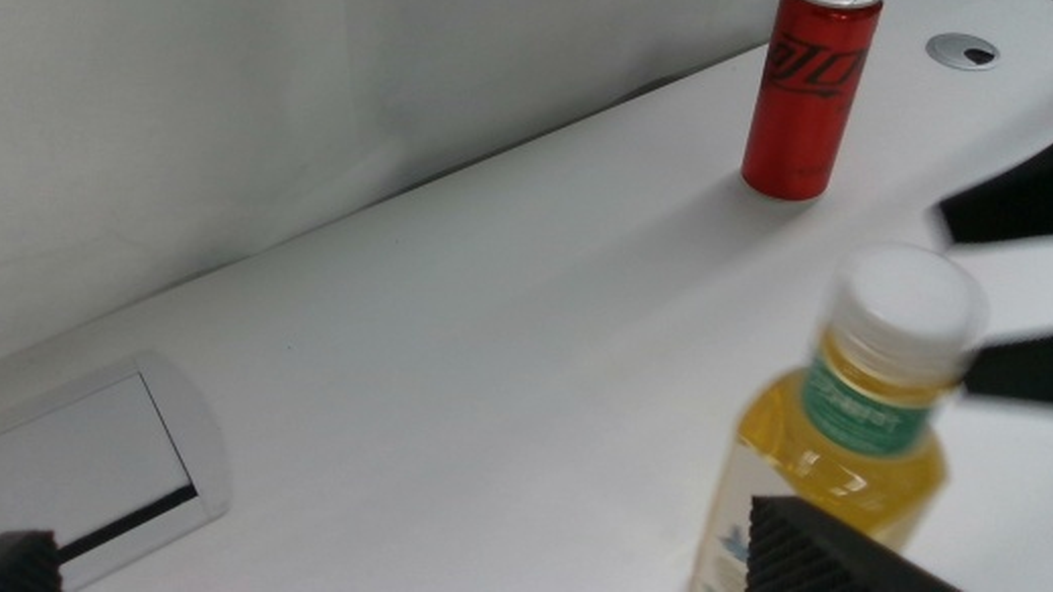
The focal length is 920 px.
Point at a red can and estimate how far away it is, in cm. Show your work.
Pixel: (830, 3)
Edges: (766, 68), (854, 93)
Apparent span = √((854 − 766)² + (93 − 68)²) = 91 px
Actual span ≈ 5.1 cm
Distance = focal length × actual span / apparent span = 920 × 5.1 / 91 = 51.6 cm
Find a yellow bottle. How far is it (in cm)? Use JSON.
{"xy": [834, 447], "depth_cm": 26.7}
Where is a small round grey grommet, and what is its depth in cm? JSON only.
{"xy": [960, 51], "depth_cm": 67.9}
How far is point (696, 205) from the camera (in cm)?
55.2
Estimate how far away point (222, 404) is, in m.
0.485
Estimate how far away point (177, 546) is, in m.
0.430
